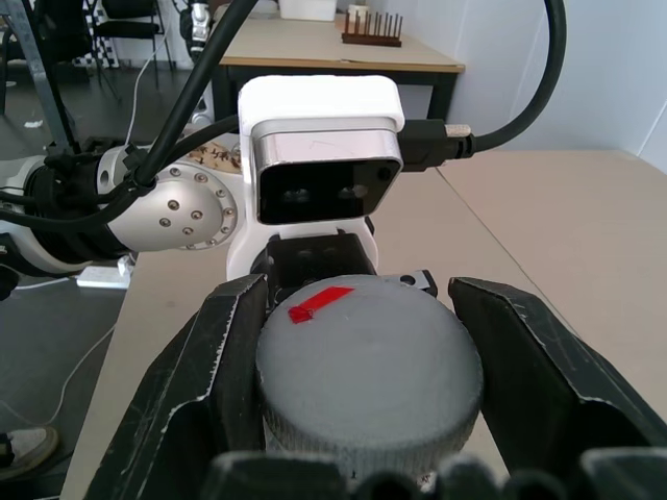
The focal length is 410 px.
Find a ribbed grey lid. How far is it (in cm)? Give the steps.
Pixel: (371, 382)
Opposite edges: (261, 377), (482, 377)
Span in the image = 482 − 261 = 221 px
True span ≈ 4.1 cm
Depth = focal length × true span / span in the image = 410 × 4.1 / 221 = 7.6 cm
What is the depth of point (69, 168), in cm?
21.5
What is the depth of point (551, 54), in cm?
13.6
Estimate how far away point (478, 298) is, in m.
0.085
